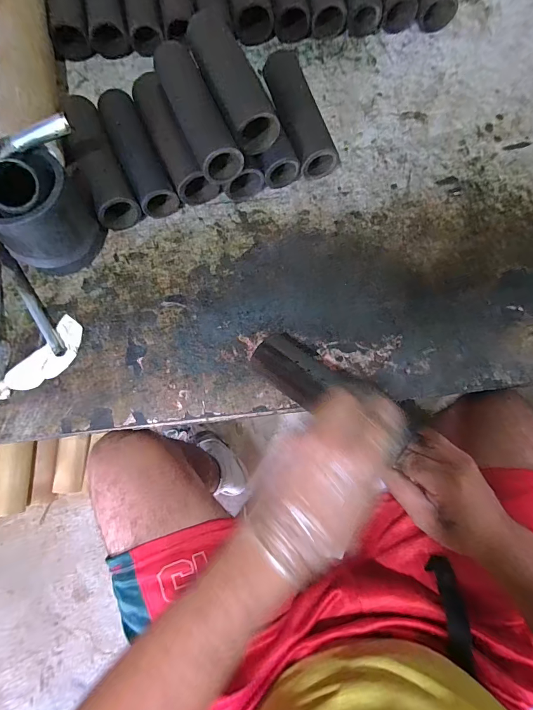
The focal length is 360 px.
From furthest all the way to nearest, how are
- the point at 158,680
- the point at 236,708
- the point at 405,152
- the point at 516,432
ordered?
1. the point at 405,152
2. the point at 516,432
3. the point at 236,708
4. the point at 158,680

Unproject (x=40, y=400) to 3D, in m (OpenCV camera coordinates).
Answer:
(-0.264, 0.054, 0.418)

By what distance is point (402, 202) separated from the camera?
0.494m

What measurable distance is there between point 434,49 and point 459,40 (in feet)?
0.144

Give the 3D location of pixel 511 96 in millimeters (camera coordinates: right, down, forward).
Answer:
(365, -385, 533)

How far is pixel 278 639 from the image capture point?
38.3 cm

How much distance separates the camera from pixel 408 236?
18.88 inches

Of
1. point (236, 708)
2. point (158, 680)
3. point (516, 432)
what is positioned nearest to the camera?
point (158, 680)

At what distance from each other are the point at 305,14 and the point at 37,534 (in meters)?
1.179

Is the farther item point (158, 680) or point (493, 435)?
point (493, 435)

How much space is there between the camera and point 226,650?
238 millimetres

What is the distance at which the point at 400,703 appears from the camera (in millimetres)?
280

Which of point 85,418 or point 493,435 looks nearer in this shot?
point 85,418

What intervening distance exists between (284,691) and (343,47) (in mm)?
825

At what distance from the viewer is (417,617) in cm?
38.1

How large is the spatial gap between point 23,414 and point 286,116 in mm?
503

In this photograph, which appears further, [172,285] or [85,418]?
[172,285]

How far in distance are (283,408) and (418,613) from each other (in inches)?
10.25

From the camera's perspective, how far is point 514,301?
0.460 meters

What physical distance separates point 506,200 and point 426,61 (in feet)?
0.839

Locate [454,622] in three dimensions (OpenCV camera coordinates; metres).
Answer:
(0.197, 0.282, 0.376)

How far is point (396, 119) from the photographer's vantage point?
527 millimetres

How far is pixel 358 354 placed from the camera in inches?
17.31
